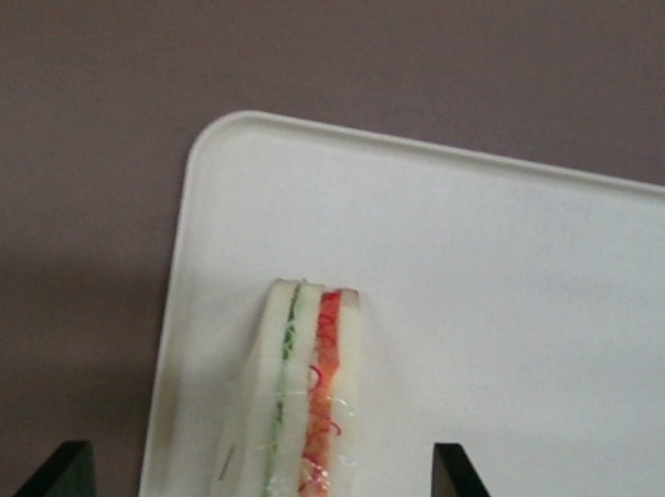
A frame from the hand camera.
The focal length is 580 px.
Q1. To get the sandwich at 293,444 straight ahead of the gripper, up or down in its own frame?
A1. down

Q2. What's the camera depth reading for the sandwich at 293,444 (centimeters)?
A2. 25.3 cm

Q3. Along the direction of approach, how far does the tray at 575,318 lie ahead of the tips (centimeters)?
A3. 17.8 cm

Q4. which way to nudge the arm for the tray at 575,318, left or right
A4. right

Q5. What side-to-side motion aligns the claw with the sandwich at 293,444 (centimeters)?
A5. right by 0.5 cm

